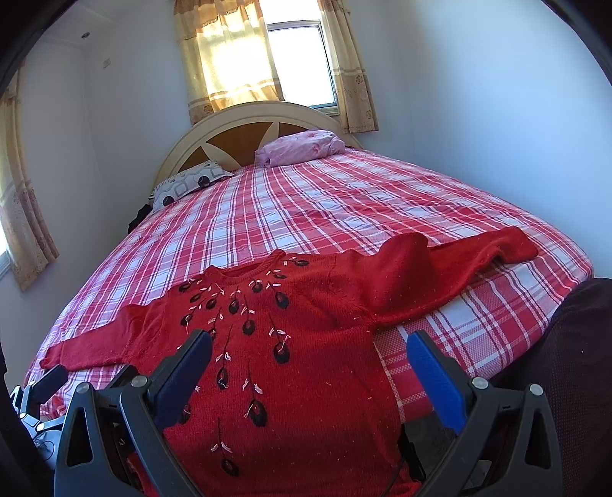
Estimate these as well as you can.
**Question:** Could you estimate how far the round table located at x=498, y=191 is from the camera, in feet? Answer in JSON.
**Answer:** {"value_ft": null}

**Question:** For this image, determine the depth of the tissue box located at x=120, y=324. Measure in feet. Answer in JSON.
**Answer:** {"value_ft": null}

**Question:** Find the sweater and give the pixel. Answer in JSON.
**Answer:** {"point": [306, 344]}

**Question:** So how far away from us is pixel x=121, y=192 in this picture, in feet? Answer in JSON.
**Answer:** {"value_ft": 5.1}

